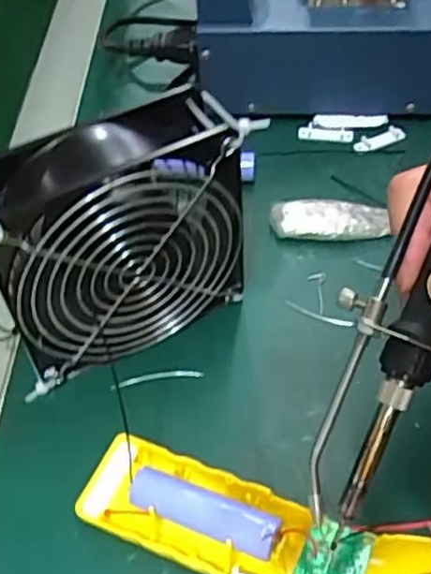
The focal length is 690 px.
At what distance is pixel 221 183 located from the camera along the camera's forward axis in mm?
316

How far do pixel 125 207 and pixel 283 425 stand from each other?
135 millimetres

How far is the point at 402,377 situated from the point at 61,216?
14.9cm

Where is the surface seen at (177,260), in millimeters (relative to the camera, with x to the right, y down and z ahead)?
(-19, -13, 337)

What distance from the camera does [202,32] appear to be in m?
0.437

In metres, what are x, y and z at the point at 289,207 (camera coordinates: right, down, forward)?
(0.045, -0.048, 0.417)

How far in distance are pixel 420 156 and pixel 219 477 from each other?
0.267 meters

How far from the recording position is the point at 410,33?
42.9 cm

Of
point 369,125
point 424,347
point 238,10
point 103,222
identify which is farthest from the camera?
point 369,125

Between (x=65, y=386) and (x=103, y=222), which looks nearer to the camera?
(x=103, y=222)

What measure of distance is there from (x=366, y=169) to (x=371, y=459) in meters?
0.253

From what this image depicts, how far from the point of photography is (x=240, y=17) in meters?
0.432

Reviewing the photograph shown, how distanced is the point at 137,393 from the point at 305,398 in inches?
3.43

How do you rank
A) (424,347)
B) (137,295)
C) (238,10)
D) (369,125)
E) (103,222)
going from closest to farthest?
(424,347) < (103,222) < (137,295) < (238,10) < (369,125)

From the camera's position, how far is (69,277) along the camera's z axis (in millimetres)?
307

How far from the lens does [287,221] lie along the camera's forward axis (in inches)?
16.25

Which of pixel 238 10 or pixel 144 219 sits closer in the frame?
pixel 144 219

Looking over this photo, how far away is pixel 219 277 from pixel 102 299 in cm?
6.6

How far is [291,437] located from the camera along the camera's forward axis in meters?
0.338

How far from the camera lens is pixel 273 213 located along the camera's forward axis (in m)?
0.419

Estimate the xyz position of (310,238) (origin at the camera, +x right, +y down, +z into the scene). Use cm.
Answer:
(5.7, -2.9, 41.3)

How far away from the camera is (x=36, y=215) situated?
0.278 metres

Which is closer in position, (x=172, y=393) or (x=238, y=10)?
(x=172, y=393)
